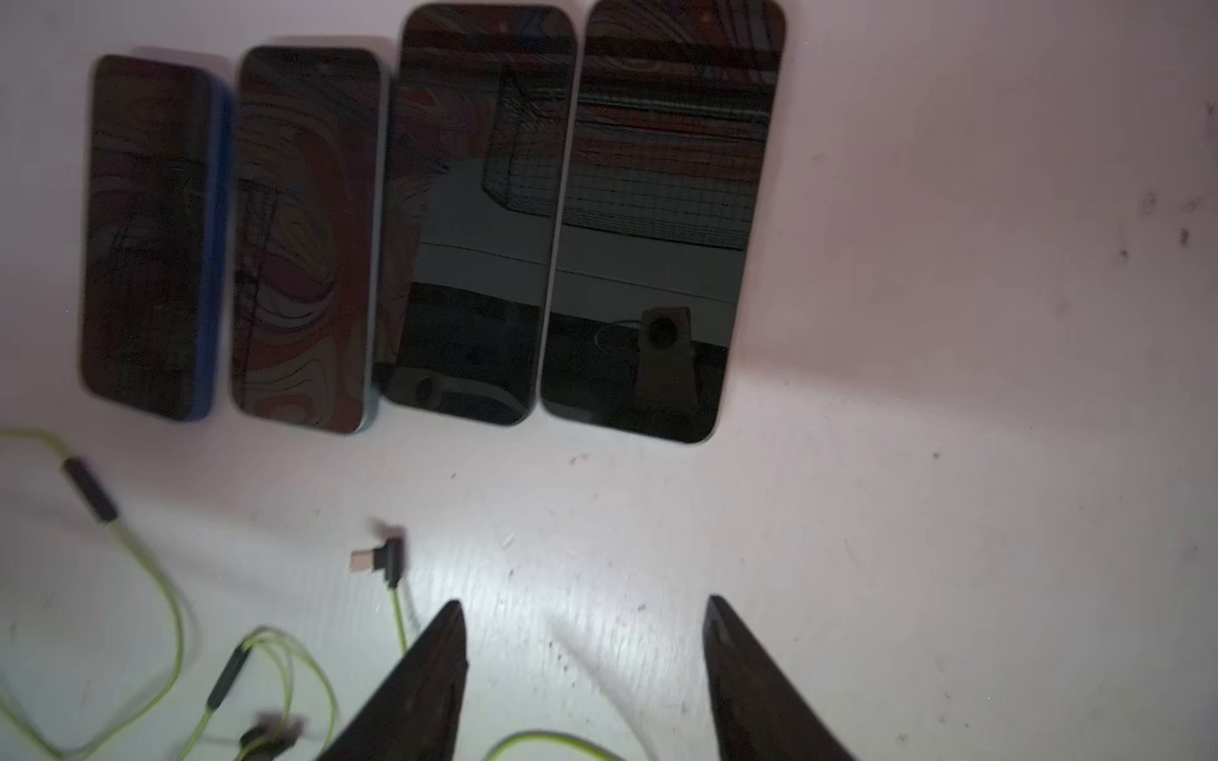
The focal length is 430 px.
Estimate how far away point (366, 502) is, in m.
0.196
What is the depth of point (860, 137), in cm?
15.3
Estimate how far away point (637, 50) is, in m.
0.159
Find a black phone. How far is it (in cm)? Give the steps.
Position in the image: (479, 117)
Endpoints: (385, 198), (553, 219)
Size in pixels = √((553 − 385)² + (219 − 198)²) = 169 px
Real size ≈ 7.2 cm
Depth = focal length × real size ÷ size in pixels = 430 × 7.2 ÷ 169 = 18.3 cm
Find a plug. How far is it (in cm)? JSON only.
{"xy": [387, 559], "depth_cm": 19.0}
